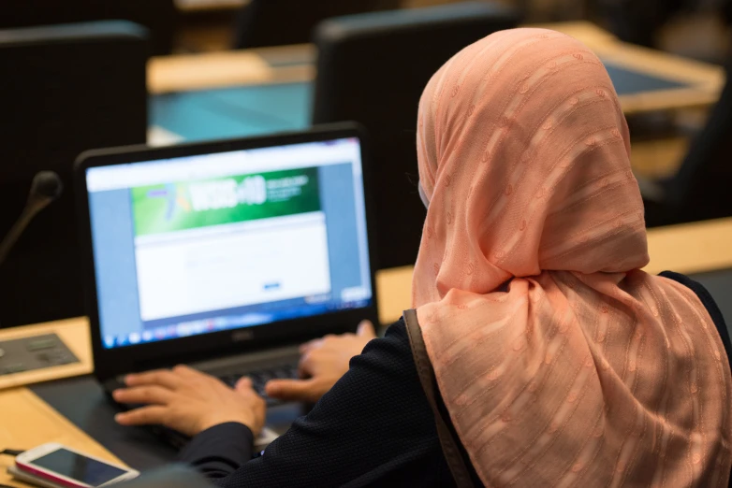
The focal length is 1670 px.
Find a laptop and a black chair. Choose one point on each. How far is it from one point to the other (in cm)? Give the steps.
Laptop: at (224, 253), depth ≈ 216.9 cm
Black chair: at (391, 95), depth ≈ 273.9 cm
Difference in the image plane ≈ 34.1 cm
Depth difference = 273.9 - 216.9 = 57.0 cm
Distance = √(difference in the image plane² + depth difference²) = √(34.1² + 57.0²) = 66.4 cm
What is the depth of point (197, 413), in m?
2.014
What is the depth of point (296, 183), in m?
2.206
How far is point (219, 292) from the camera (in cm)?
217.6
